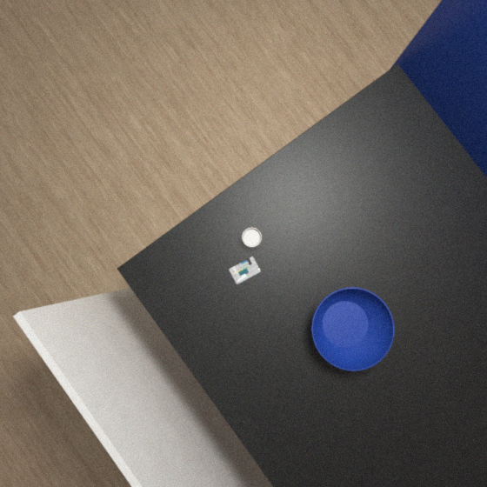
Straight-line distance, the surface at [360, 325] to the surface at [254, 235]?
43.5 centimetres
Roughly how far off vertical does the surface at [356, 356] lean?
35°
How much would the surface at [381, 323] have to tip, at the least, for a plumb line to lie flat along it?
32°
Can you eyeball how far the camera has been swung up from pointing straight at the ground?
3°
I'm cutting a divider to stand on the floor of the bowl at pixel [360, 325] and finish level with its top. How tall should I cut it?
8.1 centimetres
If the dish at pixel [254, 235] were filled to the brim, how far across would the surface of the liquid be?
5.8 centimetres
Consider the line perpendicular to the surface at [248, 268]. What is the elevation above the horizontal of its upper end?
90°
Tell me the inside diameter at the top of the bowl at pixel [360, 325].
23.3 centimetres
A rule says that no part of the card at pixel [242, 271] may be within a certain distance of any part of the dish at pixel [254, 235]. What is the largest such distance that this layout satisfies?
3.3 centimetres
